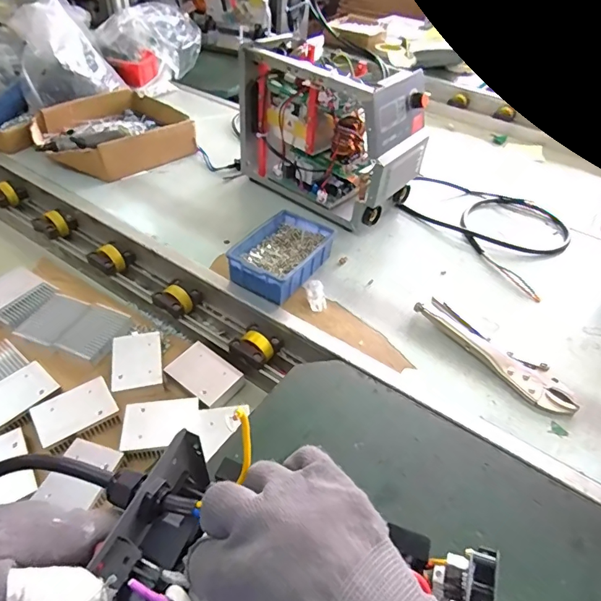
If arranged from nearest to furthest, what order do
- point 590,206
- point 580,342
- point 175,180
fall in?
point 580,342 < point 175,180 < point 590,206

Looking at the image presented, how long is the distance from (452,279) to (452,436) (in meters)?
0.275

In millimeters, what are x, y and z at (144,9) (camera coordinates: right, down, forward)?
(-364, -682, 1030)

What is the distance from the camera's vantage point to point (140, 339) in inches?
23.54

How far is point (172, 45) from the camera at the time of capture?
108.1cm

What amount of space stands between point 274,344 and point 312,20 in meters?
1.328

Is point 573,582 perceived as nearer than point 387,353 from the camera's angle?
Yes

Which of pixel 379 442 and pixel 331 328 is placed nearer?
pixel 379 442

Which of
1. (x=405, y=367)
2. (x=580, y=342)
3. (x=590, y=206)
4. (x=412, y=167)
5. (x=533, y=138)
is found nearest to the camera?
(x=405, y=367)

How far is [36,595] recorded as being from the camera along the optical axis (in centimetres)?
18.8

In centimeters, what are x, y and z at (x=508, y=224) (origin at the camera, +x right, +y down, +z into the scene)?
(37.2, -13.6, 78.5)

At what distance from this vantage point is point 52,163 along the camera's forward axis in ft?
2.694

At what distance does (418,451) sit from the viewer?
45.3 cm

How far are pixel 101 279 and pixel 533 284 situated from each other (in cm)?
67.6

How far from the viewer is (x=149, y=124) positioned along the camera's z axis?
918 mm

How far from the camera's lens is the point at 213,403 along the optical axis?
54.6cm

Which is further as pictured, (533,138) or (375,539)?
(533,138)

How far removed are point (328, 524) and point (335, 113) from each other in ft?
1.938

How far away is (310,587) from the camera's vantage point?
0.175 meters

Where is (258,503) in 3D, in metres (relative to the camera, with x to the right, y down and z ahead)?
(-0.019, 0.093, 0.202)

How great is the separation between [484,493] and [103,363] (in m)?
0.492

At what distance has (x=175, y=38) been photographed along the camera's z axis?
1.061 metres

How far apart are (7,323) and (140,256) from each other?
8.16 inches
